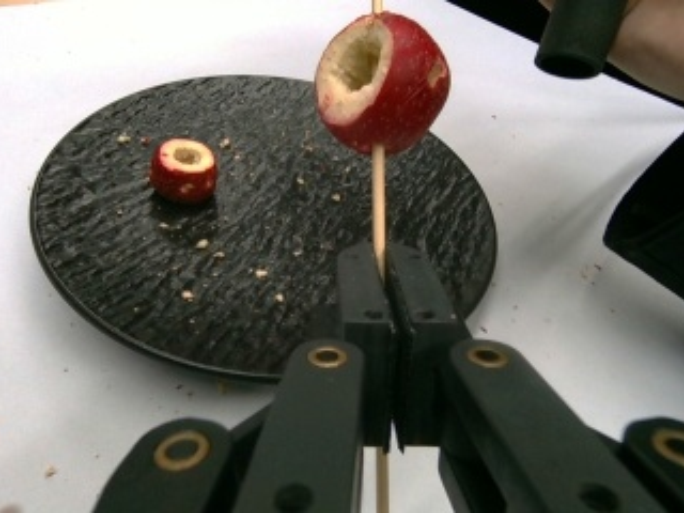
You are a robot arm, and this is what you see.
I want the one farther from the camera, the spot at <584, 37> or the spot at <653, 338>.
The spot at <653, 338> lies farther out.

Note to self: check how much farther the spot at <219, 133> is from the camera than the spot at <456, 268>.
4.9cm more distance.

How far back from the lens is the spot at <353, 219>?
Roughly 23.1cm from the viewpoint.

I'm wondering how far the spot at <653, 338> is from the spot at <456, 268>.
The distance is about 10.5cm.

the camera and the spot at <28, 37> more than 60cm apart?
No.

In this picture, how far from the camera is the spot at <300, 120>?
Estimated at 27.6cm.

